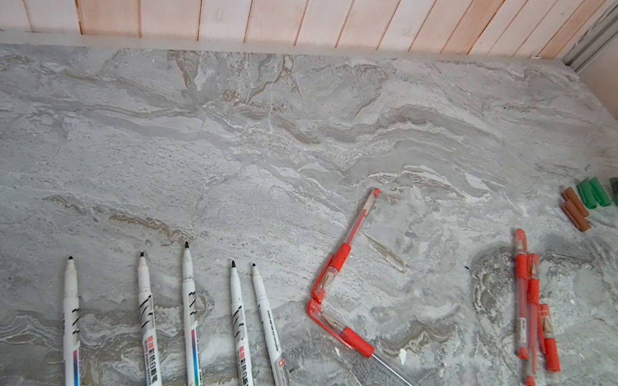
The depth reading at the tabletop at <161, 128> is 37.1 cm.
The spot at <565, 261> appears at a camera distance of 47.2 cm.
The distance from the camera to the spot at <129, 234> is 30.2 cm.
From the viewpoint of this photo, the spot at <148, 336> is 25.8 cm away.
